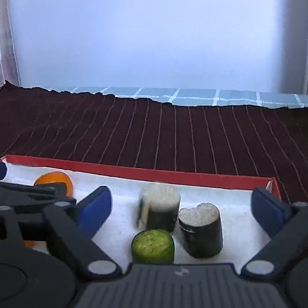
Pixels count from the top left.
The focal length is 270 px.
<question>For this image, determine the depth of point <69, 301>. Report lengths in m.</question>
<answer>Approximately 0.049 m.</answer>
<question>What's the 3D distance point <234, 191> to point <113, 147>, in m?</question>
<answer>Approximately 0.192 m.</answer>
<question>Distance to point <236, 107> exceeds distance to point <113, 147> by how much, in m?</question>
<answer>Approximately 0.085 m.</answer>
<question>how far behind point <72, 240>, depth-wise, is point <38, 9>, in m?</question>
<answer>Approximately 0.840 m.</answer>
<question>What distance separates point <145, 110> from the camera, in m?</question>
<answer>Approximately 0.484 m.</answer>
